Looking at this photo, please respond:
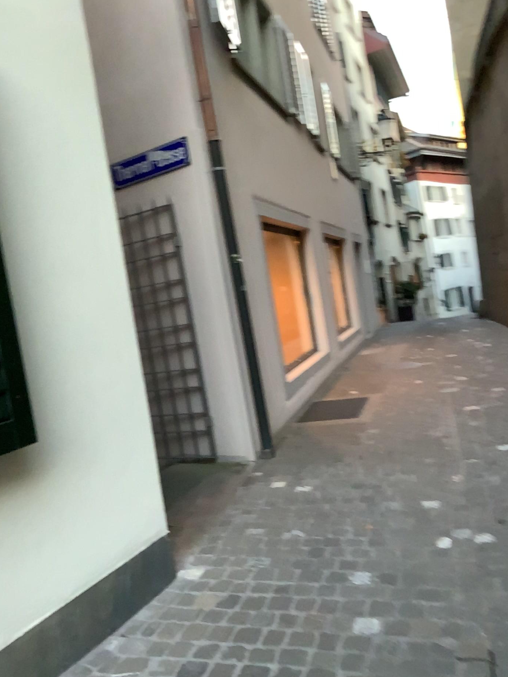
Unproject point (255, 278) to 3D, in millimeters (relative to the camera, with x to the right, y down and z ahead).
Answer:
(10, -481, 4761)

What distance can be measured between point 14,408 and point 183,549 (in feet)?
4.97

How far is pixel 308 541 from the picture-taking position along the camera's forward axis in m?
3.09

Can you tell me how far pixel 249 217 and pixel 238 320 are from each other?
2.77ft

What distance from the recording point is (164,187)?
481cm

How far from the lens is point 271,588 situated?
8.73 ft

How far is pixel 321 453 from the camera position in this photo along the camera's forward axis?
15.2 feet

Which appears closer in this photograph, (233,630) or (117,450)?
(233,630)

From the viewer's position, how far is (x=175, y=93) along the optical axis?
4637 millimetres

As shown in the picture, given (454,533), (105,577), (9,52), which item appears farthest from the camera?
(454,533)

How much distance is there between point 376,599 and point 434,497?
1.13 m

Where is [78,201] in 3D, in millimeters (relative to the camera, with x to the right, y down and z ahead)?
(-759, -592, 2543)

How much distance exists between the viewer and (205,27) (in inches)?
178

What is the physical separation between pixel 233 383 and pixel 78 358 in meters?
2.28

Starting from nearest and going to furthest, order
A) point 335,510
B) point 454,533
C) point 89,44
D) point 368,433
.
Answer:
point 89,44 < point 454,533 < point 335,510 < point 368,433

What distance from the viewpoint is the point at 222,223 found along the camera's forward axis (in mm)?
4527

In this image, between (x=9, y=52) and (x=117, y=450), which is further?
(x=117, y=450)

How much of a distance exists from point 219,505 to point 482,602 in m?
1.82

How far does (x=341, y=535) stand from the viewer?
3114mm

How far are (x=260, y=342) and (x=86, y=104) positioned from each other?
257 centimetres

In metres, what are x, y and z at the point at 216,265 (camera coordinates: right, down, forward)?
(-0.29, -0.56, 4.53)

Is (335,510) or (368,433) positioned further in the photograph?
(368,433)

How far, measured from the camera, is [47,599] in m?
2.20
